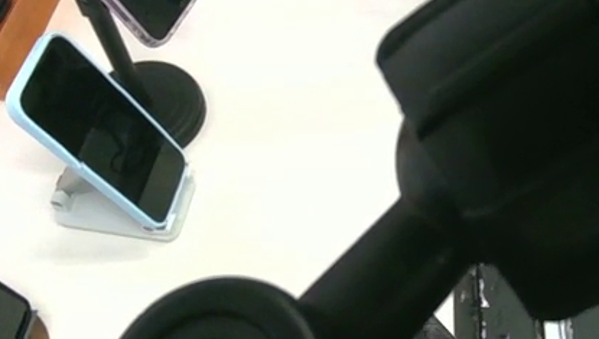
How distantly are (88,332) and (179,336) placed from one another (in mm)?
460

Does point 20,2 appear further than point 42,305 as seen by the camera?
Yes

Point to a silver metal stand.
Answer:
(110, 212)

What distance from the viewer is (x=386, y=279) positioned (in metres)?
0.07

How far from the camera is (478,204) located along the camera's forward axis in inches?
2.75

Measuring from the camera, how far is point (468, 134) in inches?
2.79

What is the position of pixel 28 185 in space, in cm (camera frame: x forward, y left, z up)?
(57.3, 23.8, -1.6)

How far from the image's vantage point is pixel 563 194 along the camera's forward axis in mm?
69

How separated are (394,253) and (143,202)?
0.43 m

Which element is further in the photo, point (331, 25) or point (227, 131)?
point (331, 25)

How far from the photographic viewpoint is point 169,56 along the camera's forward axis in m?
0.65

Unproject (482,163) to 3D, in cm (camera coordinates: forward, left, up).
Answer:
(7.0, -2.1, 0.1)

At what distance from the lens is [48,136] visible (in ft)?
1.39

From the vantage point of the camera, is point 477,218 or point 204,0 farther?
point 204,0

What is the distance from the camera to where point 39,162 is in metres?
0.59

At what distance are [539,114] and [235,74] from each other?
0.57 metres

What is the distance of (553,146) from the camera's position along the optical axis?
2.73 inches

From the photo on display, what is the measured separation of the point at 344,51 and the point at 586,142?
57.4cm
